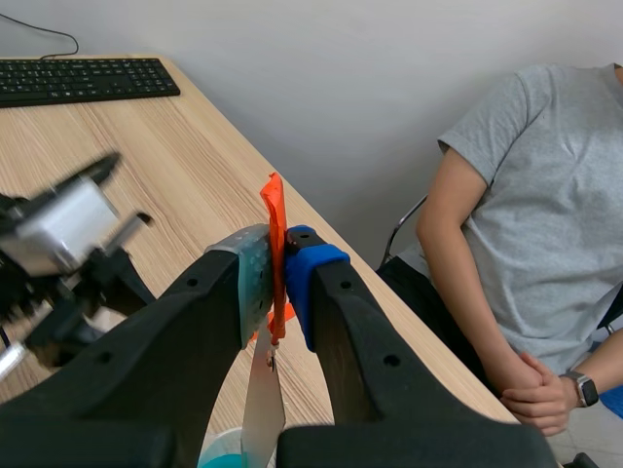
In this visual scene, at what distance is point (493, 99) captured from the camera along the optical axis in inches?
28.82

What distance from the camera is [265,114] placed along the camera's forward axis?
2.956ft

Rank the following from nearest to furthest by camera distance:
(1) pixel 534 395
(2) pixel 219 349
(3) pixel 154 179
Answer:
(2) pixel 219 349 < (3) pixel 154 179 < (1) pixel 534 395

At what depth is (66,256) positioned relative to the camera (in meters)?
0.192

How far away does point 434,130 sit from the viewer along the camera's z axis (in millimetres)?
915

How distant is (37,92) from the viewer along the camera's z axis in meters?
0.595

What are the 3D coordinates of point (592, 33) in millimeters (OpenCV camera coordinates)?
(550, -396, 751)

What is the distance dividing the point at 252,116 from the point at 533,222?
2.113 feet

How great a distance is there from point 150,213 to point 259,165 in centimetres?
21.1

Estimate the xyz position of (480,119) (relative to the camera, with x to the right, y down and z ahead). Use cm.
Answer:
(31.7, -21.9, 73.8)

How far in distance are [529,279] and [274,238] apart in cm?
69.8

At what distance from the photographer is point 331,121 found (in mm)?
909

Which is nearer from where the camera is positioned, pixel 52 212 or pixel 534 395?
pixel 52 212

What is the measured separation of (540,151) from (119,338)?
30.17 inches

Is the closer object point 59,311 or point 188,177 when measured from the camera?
point 59,311

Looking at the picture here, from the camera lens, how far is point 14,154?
0.516 metres

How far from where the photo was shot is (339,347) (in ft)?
0.265
